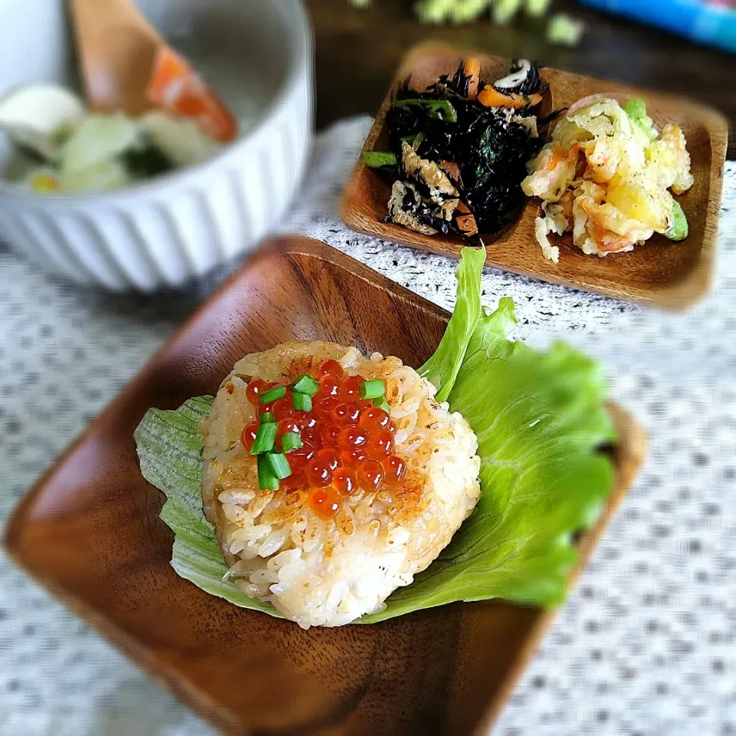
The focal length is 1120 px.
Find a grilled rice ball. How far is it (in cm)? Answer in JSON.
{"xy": [345, 511], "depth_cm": 29.9}
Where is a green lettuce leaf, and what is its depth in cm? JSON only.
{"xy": [514, 475], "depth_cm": 31.1}
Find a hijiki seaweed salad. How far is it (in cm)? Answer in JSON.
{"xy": [462, 149], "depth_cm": 40.3}
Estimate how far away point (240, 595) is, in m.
0.311
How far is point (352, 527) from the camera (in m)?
0.297
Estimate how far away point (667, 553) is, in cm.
35.4
